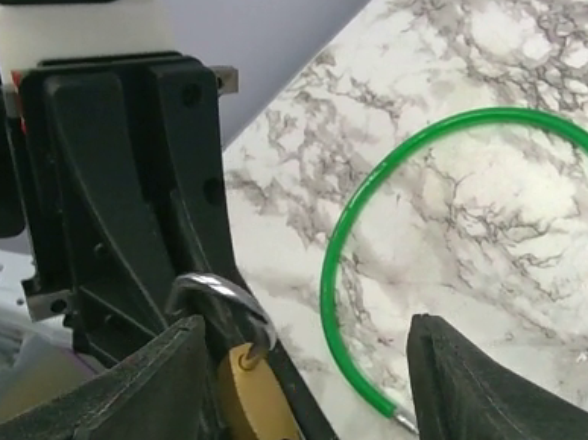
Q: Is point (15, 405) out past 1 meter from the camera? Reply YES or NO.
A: NO
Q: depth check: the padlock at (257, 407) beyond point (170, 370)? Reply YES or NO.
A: YES
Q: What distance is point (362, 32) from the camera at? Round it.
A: 0.70 meters
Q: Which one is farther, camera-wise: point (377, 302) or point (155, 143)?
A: point (377, 302)
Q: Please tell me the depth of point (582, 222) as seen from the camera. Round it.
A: 0.42 meters
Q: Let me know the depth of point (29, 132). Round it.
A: 0.19 meters
